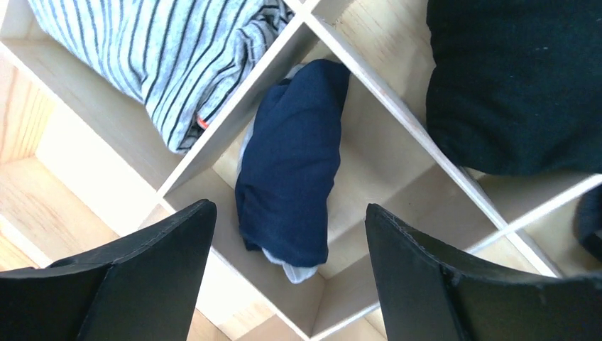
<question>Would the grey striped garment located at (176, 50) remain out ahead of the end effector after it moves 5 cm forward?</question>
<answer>Nope.</answer>
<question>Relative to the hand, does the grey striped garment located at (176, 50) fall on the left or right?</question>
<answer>The grey striped garment located at (176, 50)? left.</answer>
